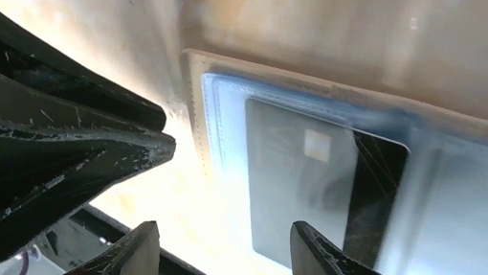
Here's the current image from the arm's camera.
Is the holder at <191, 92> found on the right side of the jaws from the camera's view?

Nope.

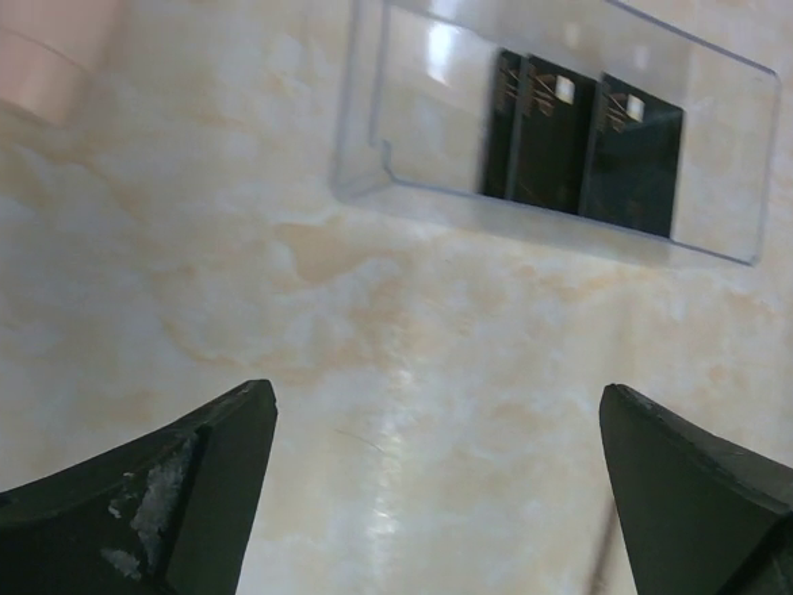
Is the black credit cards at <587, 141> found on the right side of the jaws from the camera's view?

Yep.

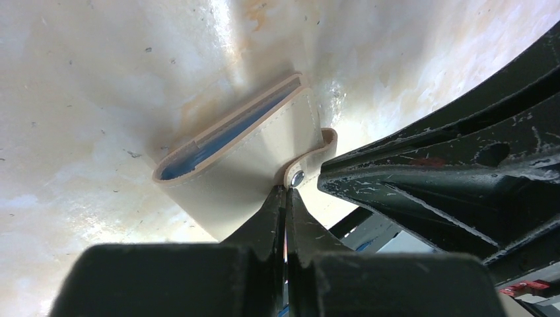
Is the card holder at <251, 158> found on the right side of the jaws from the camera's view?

Nope.

